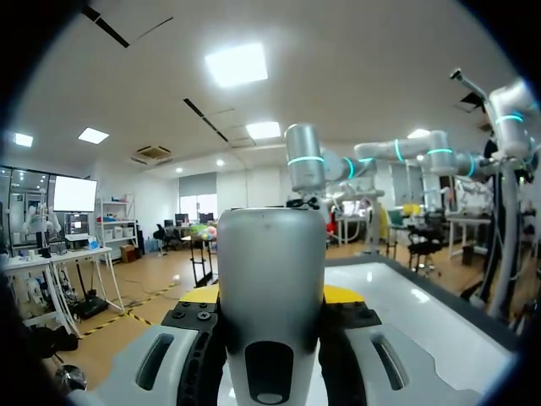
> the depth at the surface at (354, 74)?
1.60 metres
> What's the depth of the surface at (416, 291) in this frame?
0.36 metres
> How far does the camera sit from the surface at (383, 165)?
4.35 metres
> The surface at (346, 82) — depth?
1.80 metres
